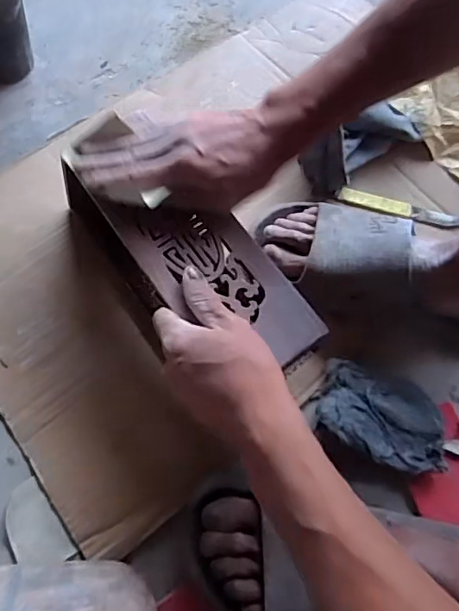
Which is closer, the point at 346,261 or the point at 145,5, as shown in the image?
the point at 346,261

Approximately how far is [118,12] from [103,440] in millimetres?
563

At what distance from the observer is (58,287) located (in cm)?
52.2

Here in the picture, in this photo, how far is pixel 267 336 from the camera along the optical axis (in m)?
0.432

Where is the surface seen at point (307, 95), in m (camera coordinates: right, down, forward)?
(0.060, -0.170, 0.398)

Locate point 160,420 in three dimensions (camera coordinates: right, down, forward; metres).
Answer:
(-0.071, 0.099, 0.520)

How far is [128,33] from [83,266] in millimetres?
358

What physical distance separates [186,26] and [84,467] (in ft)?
1.872

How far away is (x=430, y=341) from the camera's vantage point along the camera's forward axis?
578 mm

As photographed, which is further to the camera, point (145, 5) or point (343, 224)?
point (145, 5)

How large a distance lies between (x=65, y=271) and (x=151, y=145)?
180 mm

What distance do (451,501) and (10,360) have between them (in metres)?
0.420

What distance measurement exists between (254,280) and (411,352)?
0.706ft

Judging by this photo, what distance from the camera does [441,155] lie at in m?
0.654

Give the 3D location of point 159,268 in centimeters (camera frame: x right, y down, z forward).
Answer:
(-6.2, -3.5, 43.0)

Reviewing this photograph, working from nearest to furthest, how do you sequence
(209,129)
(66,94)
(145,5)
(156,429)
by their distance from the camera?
(209,129)
(156,429)
(66,94)
(145,5)

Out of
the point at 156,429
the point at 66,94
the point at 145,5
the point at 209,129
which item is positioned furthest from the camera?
the point at 145,5

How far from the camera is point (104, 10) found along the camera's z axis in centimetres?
65.0

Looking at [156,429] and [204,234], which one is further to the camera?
[156,429]

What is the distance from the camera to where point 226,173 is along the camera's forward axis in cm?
40.7

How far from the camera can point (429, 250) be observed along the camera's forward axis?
0.523m

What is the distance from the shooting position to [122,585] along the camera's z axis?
409mm

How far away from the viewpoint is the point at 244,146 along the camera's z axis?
40.7 centimetres
